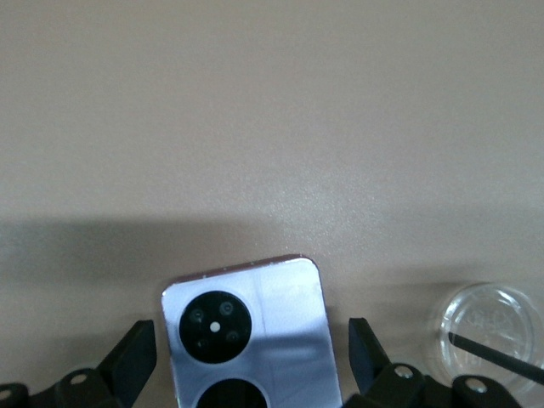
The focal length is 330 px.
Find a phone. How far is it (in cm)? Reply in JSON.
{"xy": [246, 336], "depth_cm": 15.1}
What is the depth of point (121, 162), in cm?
16.2
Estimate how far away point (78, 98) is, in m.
0.162
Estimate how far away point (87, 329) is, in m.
0.154
